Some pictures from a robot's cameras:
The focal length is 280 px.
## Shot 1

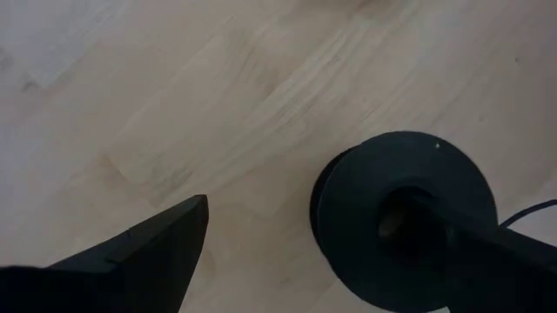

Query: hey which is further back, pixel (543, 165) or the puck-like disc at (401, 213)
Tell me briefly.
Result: Looks like pixel (543, 165).
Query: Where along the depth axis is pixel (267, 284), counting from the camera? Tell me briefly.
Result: Roughly 5.5 in from the viewpoint.
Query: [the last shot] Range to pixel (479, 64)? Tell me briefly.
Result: Somewhere near 5.9 in.
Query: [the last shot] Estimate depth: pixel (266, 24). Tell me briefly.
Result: 6.0 in.
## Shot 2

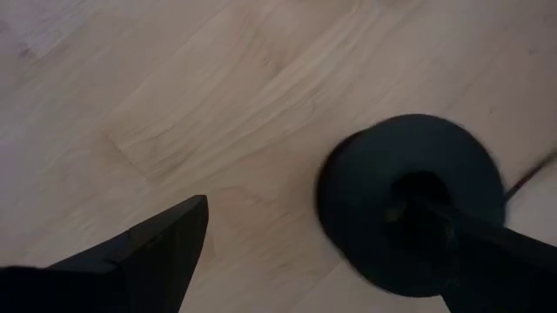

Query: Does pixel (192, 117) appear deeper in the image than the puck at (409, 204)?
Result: yes
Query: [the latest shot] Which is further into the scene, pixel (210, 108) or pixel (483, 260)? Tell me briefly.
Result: I'd go with pixel (210, 108).
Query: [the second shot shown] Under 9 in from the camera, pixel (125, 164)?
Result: yes
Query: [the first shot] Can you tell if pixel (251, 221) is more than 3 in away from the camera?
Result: yes
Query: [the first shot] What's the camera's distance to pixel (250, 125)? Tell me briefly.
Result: Looks like 5.8 in.
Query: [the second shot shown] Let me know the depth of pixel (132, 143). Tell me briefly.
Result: About 5.5 in.
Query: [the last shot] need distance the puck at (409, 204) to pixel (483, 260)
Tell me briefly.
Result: About 1.5 in apart.
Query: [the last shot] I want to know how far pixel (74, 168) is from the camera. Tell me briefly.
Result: 5.4 in from the camera.
